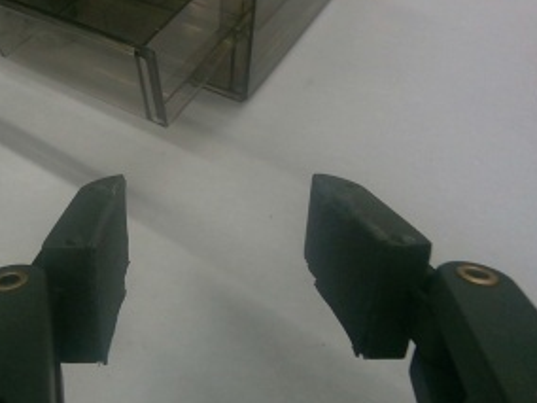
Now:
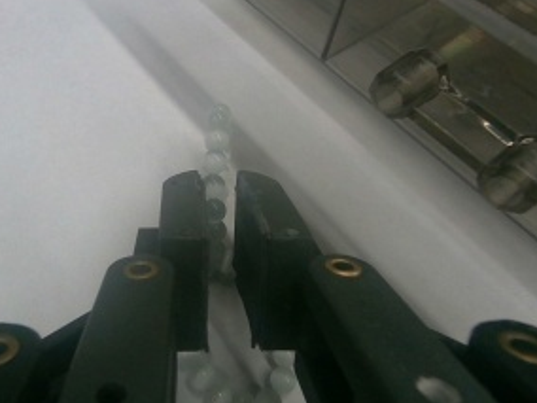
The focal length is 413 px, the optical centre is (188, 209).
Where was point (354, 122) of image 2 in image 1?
out of view
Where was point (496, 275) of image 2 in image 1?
[51, 94]
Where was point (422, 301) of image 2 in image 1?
[7, 117]
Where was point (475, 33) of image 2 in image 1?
out of view
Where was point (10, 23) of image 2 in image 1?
out of view
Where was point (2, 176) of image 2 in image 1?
out of view
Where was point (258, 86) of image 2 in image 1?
out of view
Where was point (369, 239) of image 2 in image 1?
out of view
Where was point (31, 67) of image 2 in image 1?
out of view
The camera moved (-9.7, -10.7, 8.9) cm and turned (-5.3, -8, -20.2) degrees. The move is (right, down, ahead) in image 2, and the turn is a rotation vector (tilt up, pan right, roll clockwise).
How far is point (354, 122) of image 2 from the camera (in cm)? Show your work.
Match in image 1: out of view, so can't triangulate
Depth ≈ 13.6 cm
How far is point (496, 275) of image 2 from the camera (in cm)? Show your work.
Match in image 1: (51, 94)
Lens distortion: small
Without the rotation = (51, 94) rotated by (5.3, 8, 20.2) degrees = (162, 25)
Parallax in x = 162 - 496 = -334 px
Pixels from centre = 162 - 188 = -26 px
Depth = (focal length × move right - pixels from centre × move ahead) / parallax = (413 × (-9.7) - (-26) × 8.9) / (-334) = (-4006.1 - (-231.4)) / (-334) = -3774.7 / (-334) = 11.3 cm
